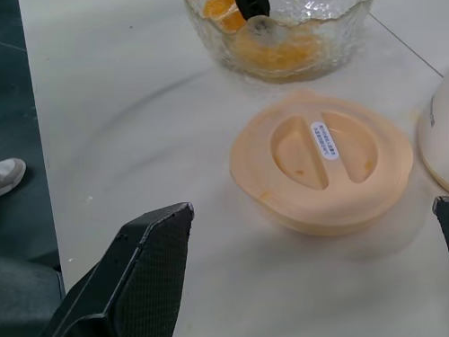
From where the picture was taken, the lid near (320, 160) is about 26 cm away.
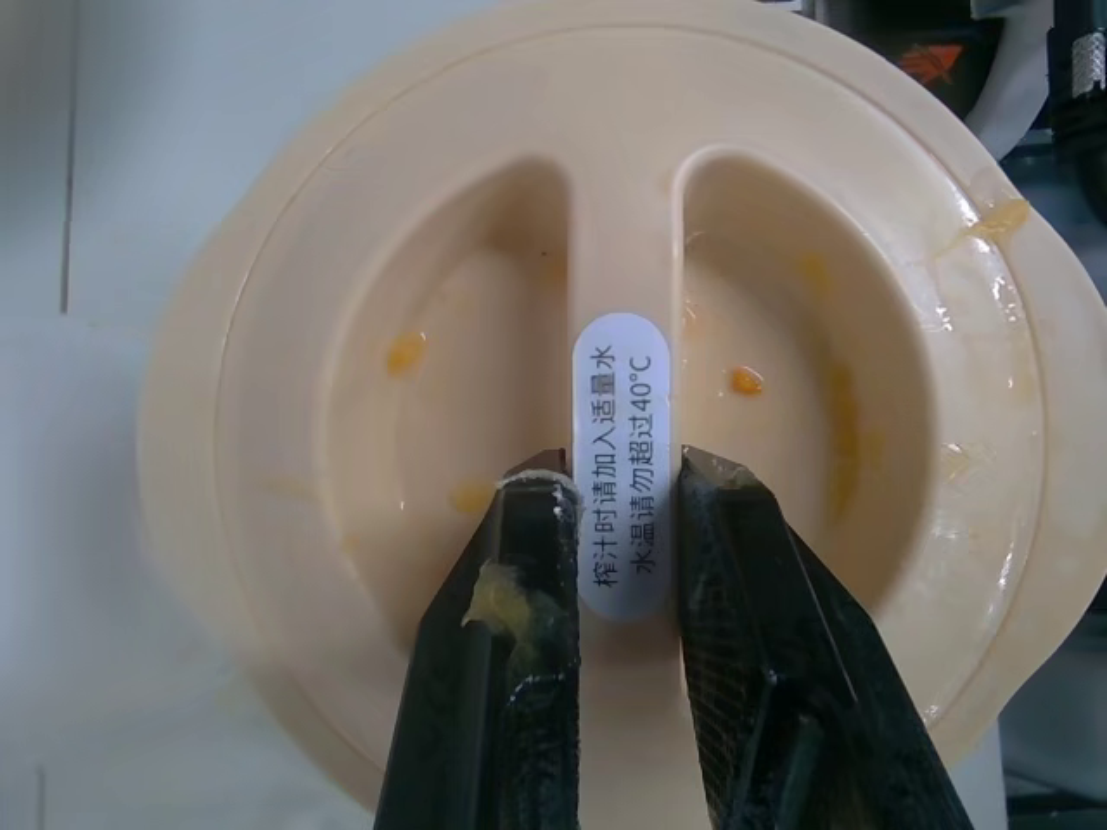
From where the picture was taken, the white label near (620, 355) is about 10 cm away.
